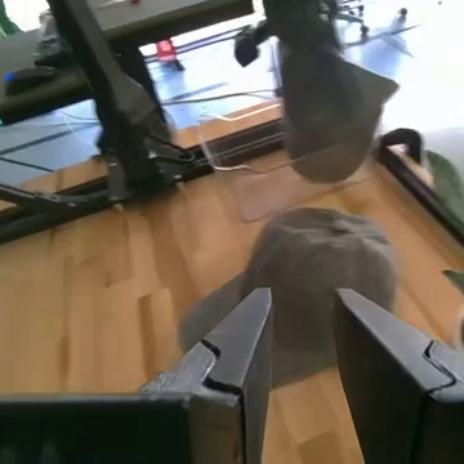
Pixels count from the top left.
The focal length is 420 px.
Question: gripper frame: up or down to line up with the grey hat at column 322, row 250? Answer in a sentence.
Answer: You'd move down.

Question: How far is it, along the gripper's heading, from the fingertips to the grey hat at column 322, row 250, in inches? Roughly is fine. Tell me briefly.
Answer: 11 in along the approach axis.

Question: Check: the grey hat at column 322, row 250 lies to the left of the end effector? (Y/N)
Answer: N

